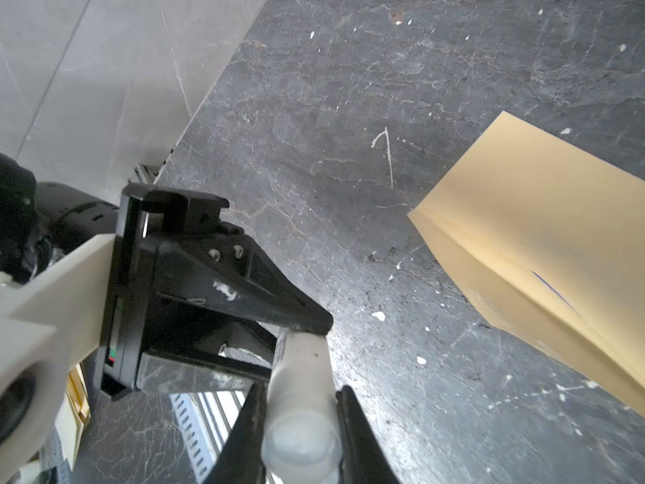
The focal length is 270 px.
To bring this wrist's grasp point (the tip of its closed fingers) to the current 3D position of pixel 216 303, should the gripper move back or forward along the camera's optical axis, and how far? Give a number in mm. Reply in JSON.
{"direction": "forward", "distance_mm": 20}

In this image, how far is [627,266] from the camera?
0.209 metres

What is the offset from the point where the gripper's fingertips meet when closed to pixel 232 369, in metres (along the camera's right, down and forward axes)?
(-0.033, 0.003, 0.026)

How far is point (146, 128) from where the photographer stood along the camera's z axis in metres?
0.547

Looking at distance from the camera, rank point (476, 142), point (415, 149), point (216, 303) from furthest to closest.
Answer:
1. point (415, 149)
2. point (476, 142)
3. point (216, 303)

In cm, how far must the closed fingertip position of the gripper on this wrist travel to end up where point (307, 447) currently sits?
2.3

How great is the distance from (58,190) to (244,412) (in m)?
0.188

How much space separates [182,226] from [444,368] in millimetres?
240

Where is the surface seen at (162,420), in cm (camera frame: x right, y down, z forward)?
(-24.5, 25.5, 39.8)

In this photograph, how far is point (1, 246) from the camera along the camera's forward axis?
0.121 m

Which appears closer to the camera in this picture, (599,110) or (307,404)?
(307,404)

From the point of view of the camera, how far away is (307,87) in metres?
0.383

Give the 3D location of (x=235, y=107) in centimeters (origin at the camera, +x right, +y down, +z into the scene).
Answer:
(-15.0, -21.4, 45.2)

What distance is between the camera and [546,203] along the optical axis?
0.776ft

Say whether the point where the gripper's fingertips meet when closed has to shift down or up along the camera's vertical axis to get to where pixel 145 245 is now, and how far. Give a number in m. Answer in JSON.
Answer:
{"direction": "up", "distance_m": 0.049}

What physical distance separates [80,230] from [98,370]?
70 mm

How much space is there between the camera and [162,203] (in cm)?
12.4

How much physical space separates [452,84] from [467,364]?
0.255 m

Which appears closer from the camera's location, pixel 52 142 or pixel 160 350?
pixel 160 350

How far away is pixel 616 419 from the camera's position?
19.9 cm

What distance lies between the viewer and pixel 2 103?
15.71 inches

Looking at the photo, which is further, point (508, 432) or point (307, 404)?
point (508, 432)

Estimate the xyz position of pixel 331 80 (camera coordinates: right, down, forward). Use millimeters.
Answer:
(10, -202, 365)

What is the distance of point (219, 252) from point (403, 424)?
23.3 centimetres

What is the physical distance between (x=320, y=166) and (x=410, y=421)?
0.275 meters

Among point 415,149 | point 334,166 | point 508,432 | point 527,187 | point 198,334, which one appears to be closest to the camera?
point 198,334

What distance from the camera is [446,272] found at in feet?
0.859
